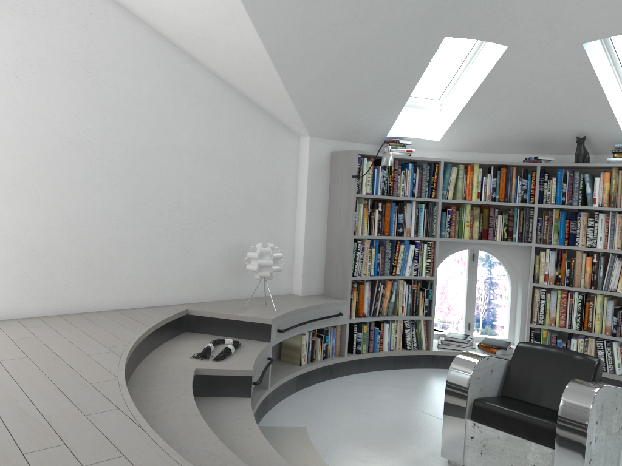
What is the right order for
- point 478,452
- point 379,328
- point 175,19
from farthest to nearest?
point 379,328, point 175,19, point 478,452

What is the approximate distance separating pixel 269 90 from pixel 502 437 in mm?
2962

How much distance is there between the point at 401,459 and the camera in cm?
334

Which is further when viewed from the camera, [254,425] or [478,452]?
[478,452]

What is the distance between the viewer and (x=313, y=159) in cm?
496

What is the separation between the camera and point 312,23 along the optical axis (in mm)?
3657

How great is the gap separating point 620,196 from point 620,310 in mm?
1024

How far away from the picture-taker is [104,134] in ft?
12.6

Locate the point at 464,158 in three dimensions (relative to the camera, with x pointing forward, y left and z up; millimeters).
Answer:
(5573, -1594, 603)

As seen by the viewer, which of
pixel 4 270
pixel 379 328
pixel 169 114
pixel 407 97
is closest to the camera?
pixel 4 270

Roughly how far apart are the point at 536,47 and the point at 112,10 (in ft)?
10.8

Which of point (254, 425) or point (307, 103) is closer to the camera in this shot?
point (254, 425)

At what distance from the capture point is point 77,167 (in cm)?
375

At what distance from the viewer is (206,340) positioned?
12.9 feet

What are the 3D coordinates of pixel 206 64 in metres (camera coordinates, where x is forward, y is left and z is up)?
(4.29, 0.83, 1.22)

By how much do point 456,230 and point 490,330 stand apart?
18537mm

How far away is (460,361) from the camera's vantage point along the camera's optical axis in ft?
11.0

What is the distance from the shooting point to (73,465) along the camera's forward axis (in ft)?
5.57

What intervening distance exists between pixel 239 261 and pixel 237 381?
151 centimetres

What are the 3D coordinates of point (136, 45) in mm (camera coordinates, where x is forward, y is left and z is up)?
(3971, 1288, 1267)

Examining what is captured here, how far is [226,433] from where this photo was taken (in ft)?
9.13

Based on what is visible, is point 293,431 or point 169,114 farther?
point 169,114

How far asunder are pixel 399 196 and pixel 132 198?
2428 mm
